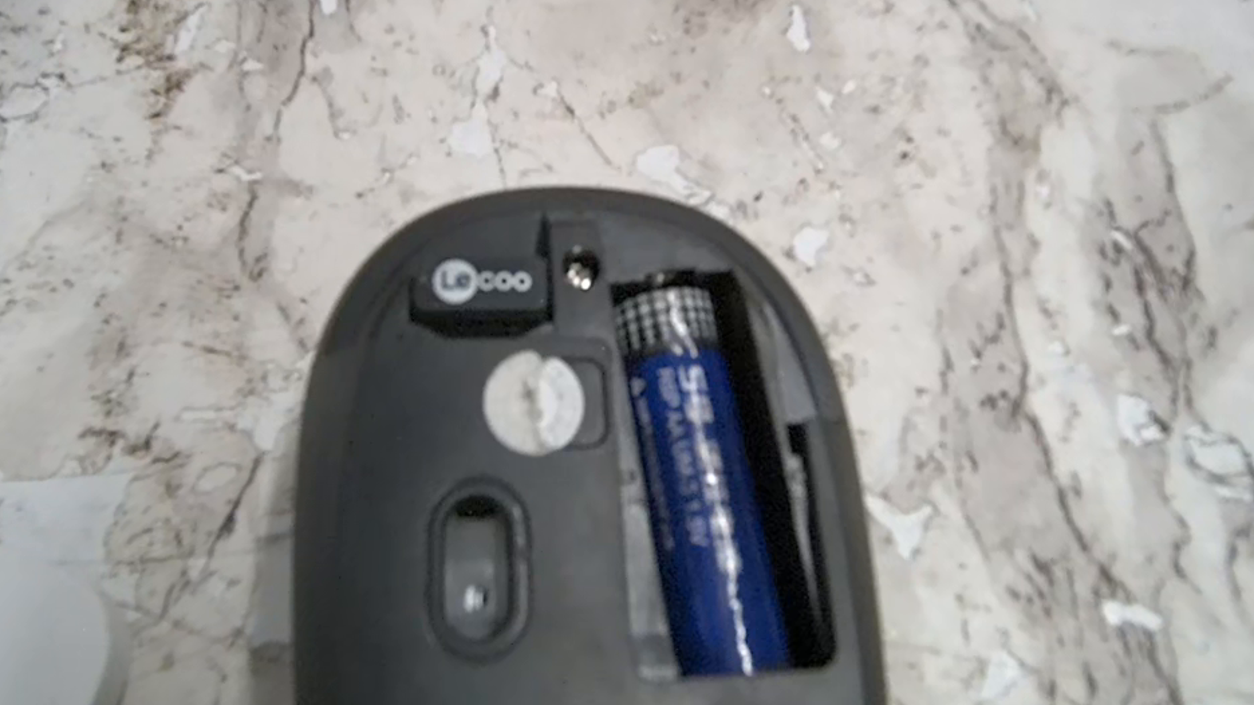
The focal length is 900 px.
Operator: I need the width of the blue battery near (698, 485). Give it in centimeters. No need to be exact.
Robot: 1 centimeter
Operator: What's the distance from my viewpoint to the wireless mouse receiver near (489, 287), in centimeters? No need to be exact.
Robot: 9 centimeters
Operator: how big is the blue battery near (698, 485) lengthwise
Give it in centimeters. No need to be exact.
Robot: 4 centimeters
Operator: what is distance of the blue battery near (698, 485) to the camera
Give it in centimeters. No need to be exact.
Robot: 9 centimeters
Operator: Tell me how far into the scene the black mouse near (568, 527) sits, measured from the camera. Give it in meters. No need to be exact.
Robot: 0.08 meters
